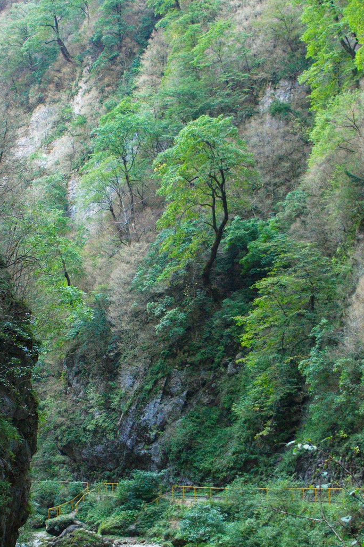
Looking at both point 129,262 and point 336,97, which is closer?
point 336,97

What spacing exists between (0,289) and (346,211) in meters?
13.6

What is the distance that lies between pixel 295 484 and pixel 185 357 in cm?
896

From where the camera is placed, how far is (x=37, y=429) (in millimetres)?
12712

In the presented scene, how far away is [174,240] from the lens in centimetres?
2662

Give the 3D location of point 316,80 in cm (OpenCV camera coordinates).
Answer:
(532, -762, 2706)

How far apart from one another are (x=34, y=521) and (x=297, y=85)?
23.1 metres

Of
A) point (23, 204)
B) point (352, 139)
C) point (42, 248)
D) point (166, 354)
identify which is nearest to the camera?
point (23, 204)

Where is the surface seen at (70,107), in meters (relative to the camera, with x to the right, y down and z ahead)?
(-8.17, -11.80, 46.75)

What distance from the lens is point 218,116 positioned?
2964 centimetres

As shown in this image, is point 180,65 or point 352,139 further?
point 180,65

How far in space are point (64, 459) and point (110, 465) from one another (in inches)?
132

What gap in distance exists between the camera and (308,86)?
31.0 metres

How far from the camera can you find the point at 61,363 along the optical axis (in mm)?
32951

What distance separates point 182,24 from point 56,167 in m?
11.9

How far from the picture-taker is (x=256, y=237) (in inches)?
1040

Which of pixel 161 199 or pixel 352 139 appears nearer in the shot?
pixel 352 139

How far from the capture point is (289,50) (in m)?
32.9

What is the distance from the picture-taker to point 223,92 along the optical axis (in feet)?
107

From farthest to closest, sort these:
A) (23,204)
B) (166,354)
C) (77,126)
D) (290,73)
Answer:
(77,126)
(290,73)
(166,354)
(23,204)

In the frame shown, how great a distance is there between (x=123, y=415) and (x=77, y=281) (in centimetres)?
868

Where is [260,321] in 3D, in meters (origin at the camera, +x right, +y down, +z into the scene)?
(2.69, 1.71, 22.03)

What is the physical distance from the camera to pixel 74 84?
48.1 m
